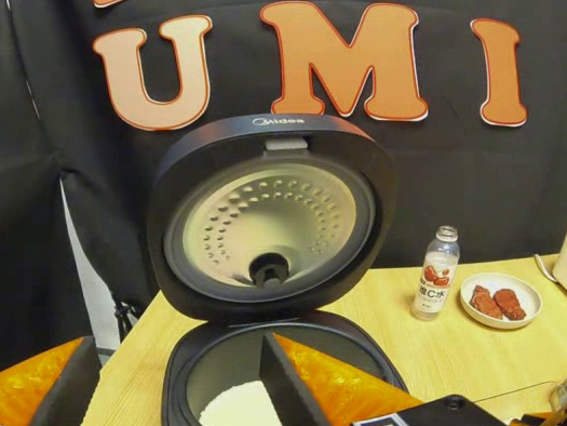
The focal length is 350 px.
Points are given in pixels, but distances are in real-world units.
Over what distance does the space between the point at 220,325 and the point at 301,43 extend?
65.8 cm

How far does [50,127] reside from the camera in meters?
0.846

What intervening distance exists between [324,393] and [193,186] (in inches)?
8.04

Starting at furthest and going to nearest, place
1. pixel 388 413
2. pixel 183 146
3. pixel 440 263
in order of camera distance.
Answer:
pixel 440 263
pixel 183 146
pixel 388 413

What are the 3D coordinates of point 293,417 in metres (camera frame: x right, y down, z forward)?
(0.010, 0.081, 0.104)

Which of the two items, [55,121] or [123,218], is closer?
[55,121]

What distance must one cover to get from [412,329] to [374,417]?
576mm

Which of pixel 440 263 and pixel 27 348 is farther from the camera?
pixel 27 348

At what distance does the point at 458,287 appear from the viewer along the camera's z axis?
0.718 metres

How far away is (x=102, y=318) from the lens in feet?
3.906

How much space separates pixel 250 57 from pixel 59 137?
0.647 metres

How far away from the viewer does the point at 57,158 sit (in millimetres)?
899

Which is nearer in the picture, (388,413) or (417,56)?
(388,413)

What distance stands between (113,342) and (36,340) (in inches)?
20.64

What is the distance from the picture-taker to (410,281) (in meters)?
0.756

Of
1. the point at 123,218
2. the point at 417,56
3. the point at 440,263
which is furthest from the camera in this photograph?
the point at 123,218

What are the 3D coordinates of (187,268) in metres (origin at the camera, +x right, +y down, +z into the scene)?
(-0.097, 0.066, 0.342)

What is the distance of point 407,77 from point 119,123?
0.779m

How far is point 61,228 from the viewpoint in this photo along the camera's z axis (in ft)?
3.037

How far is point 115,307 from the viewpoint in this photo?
1.184 meters

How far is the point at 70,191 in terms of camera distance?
94.1 cm

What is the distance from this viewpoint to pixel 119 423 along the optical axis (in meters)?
0.385

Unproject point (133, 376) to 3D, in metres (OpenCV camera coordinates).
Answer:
(-0.232, 0.324, 0.488)
